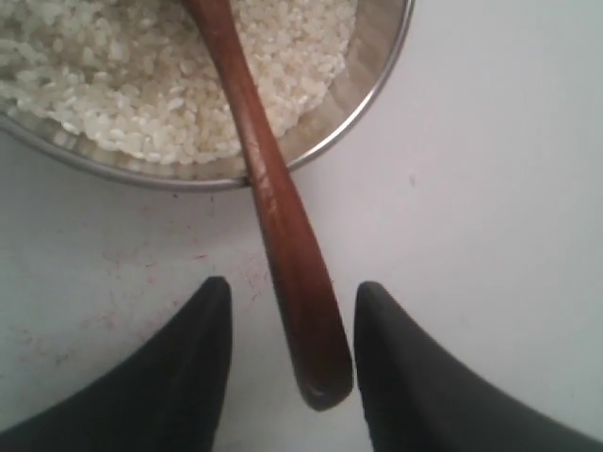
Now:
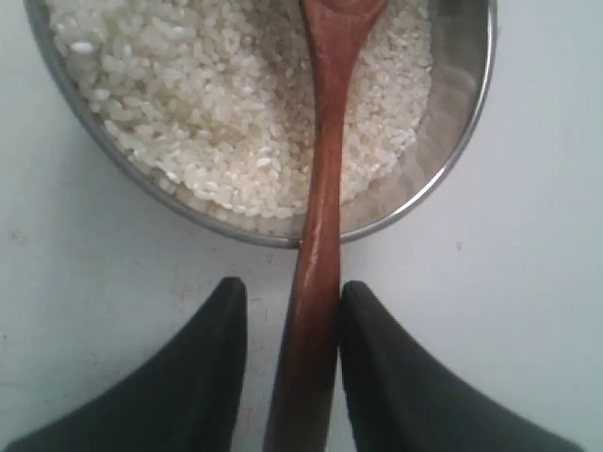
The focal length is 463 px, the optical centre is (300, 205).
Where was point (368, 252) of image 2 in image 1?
[317, 195]
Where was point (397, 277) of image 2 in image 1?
[349, 217]
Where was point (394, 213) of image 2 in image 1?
[323, 144]
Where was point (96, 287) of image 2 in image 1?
[17, 262]
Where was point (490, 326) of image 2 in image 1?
[450, 256]
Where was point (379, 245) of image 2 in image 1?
[327, 187]
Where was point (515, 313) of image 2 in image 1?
[474, 240]
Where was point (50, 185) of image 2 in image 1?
out of view
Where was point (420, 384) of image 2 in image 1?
on the gripper
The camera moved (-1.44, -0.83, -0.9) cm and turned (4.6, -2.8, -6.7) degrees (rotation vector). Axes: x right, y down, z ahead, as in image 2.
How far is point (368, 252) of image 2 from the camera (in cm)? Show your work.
Match in image 1: (317, 195)
Lens distortion: small
Corrected for the turn = (317, 195) rotated by (-4.6, 2.8, 6.7) degrees = (339, 236)
Shift in x = 339 - 368 = -29 px
Pixels from centre = 339 - 300 = 39 px
Depth = (focal length × move right - pixels from centre × move ahead) / shift = (463 × (-1.44) - 39 × (-0.9)) / (-29) = (-666.72 - (-35.1)) / (-29) = -631.62 / (-29) = 21.8 cm
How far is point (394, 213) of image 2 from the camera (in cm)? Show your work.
Match in image 1: (323, 144)
Lens distortion: small
Corrected for the turn = (323, 144) rotated by (-4.6, 2.8, 6.7) degrees = (350, 186)
Shift in x = 350 - 394 = -44 px
Pixels from centre = 350 - 300 = 50 px
Depth = (focal length × move right - pixels from centre × move ahead) / shift = (463 × (-1.44) - 50 × (-0.9)) / (-44) = (-666.72 - (-45)) / (-44) = -621.72 / (-44) = 14.1 cm
